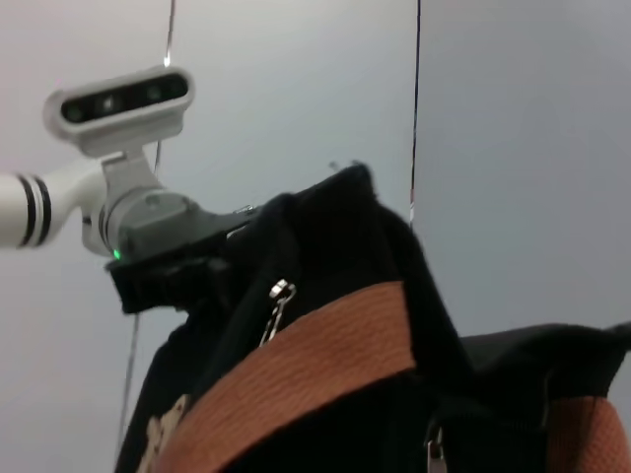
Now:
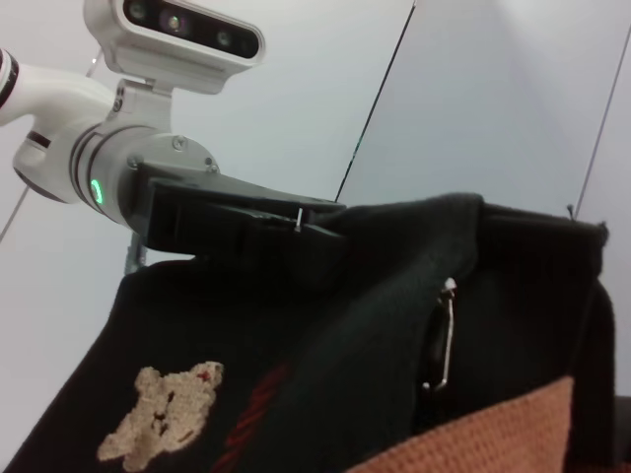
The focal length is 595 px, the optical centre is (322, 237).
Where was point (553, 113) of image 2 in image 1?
[591, 27]
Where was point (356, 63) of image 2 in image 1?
[387, 51]
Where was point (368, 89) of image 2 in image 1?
[408, 70]
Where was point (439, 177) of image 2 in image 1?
[501, 131]
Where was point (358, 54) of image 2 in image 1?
[386, 42]
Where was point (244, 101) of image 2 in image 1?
[295, 132]
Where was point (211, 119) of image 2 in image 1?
[272, 160]
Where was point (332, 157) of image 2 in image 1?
[396, 147]
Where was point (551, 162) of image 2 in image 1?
[605, 77]
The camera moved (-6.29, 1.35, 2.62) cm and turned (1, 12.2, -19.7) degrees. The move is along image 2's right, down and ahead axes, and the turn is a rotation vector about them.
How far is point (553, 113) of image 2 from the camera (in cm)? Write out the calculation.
Match in image 1: (591, 27)
Lens distortion: small
With the camera's turn undone = (591, 27) rotated by (-1, -12.2, 19.7) degrees = (499, 128)
Disparity in x = 499 - 553 = -54 px
Pixels from centre = 499 - 322 = 177 px
Depth = (focal length * move right - pixels from centre * move ahead) / disparity = (595 * (-6.29) - 177 * 2.62) / (-54) = (-3742.55 - 463.74) / (-54) = -4206.29 / (-54) = 77.9 cm
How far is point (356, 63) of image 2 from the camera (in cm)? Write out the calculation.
Match in image 1: (387, 51)
Lens distortion: small
With the camera's turn undone = (387, 51) rotated by (-1, -12.2, 19.7) degrees = (319, 75)
Disparity in x = 319 - 356 = -37 px
Pixels from centre = 319 - 322 = -3 px
Depth = (focal length * move right - pixels from centre * move ahead) / disparity = (595 * (-6.29) - (-3) * 2.62) / (-37) = (-3742.55 - (-7.86)) / (-37) = -3734.69 / (-37) = 100.9 cm
